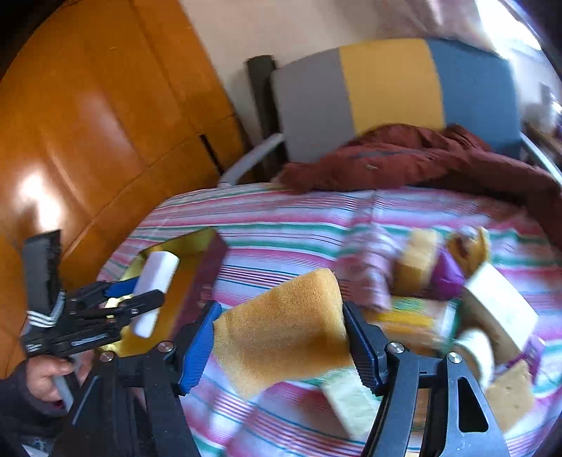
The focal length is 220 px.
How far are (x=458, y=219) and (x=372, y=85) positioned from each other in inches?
26.99

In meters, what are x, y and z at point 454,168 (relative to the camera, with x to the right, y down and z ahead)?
(0.302, -0.136, 0.265)

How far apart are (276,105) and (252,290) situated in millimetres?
964

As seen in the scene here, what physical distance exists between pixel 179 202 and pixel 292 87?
2.358 feet

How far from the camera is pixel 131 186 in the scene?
0.857 metres

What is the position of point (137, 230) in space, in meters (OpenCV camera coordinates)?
(-0.595, -0.070, 0.766)

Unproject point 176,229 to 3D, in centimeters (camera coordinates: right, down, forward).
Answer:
(-30.4, -5.0, 58.4)

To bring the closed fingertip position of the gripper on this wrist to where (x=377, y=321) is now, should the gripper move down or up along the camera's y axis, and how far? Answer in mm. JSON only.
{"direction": "down", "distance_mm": 35}

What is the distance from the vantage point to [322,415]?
15.6cm

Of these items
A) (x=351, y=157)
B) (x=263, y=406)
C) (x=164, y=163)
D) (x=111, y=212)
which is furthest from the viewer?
(x=164, y=163)

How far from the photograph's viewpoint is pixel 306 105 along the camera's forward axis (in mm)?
819

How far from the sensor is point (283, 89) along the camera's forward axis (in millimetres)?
829

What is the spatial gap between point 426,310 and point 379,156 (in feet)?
0.912

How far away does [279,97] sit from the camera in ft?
2.826

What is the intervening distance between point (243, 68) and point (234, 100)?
26.3 cm

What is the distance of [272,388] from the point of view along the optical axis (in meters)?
0.197

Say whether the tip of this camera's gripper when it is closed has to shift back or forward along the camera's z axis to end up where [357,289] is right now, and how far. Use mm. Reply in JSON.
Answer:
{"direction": "forward", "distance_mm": 86}

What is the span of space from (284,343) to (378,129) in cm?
49.1

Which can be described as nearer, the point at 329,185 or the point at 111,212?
the point at 329,185

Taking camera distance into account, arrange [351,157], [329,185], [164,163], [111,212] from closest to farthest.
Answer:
1. [351,157]
2. [329,185]
3. [111,212]
4. [164,163]

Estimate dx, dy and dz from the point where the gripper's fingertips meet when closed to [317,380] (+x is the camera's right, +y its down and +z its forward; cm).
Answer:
(3.7, 9.8, 5.6)

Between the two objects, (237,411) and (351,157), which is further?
(351,157)

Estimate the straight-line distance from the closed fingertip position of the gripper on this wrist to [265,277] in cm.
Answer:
18.9

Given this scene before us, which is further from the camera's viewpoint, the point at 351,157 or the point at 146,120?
the point at 146,120

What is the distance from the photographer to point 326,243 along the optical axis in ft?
1.070

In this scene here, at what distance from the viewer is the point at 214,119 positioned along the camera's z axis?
1.177m

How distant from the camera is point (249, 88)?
1130 mm
